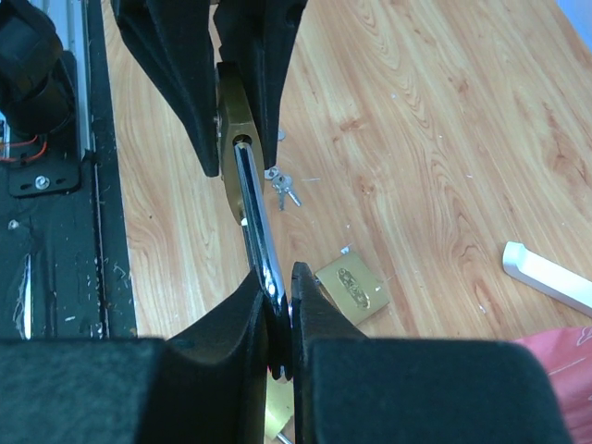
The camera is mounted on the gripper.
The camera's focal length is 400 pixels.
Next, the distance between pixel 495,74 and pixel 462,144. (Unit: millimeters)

145 mm

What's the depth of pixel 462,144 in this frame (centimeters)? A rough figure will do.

51 cm

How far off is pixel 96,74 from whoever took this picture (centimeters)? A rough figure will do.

50 cm

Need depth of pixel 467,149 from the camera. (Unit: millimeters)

508 mm

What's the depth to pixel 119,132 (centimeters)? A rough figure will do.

47 cm

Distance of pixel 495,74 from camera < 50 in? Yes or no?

yes

